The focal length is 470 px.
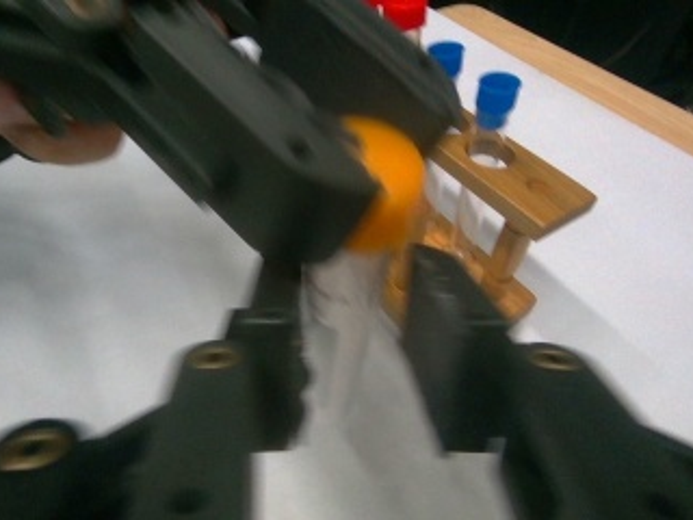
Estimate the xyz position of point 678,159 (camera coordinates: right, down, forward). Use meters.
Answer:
(0.250, -0.076, 0.374)

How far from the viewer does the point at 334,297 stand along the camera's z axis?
3.48 inches

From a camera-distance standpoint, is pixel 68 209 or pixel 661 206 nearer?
pixel 68 209

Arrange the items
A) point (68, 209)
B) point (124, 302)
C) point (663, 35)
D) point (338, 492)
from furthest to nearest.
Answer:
point (663, 35)
point (68, 209)
point (124, 302)
point (338, 492)

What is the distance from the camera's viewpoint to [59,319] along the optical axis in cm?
24.5

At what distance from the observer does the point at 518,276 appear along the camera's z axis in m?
0.29

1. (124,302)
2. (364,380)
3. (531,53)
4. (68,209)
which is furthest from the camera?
(531,53)

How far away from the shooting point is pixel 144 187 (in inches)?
12.57

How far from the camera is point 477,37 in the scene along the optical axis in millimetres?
499

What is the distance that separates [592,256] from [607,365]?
77 millimetres

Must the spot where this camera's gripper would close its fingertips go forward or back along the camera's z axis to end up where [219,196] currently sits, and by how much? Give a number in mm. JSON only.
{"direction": "back", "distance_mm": 44}

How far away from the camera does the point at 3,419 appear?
0.21 meters

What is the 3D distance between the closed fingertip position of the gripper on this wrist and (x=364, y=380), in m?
0.13

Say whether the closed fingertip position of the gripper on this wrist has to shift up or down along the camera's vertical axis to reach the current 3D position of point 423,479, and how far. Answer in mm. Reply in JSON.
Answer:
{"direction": "down", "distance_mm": 87}

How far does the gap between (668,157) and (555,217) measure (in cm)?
24.8

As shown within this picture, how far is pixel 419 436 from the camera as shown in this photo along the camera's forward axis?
0.22 metres

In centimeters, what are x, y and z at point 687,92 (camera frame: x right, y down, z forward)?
(98.7, -48.8, 144.5)

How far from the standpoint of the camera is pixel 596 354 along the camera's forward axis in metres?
0.26

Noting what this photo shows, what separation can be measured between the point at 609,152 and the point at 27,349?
0.41m

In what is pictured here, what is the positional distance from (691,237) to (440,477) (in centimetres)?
23.7

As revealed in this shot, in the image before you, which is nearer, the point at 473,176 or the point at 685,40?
the point at 473,176

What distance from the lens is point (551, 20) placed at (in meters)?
1.40

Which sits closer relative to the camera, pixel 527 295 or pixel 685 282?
pixel 527 295

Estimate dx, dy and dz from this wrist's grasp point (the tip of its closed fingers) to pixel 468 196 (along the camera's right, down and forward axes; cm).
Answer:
(5.9, -4.0, 12.2)

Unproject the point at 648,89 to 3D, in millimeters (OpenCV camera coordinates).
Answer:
(899, -508, 1474)

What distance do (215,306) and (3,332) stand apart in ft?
0.37

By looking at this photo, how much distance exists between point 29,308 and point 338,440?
0.18 metres
